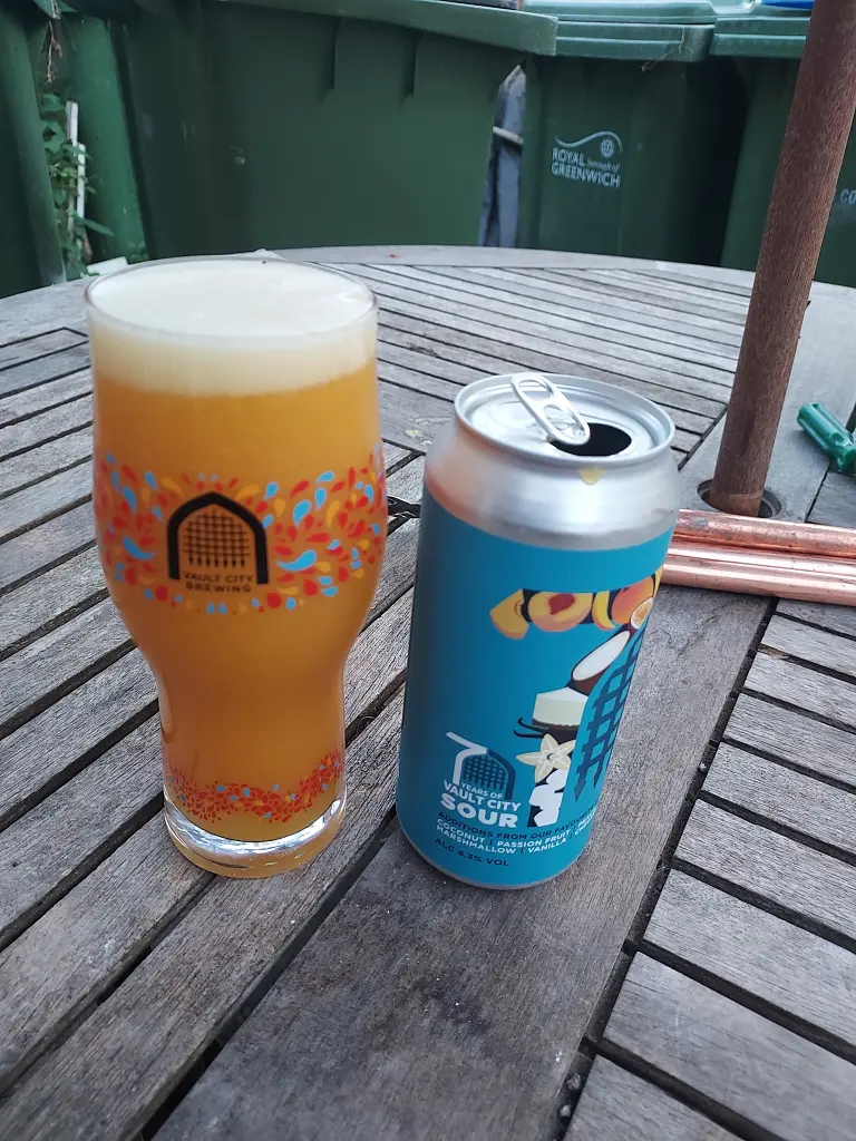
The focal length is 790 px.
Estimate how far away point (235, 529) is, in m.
0.186
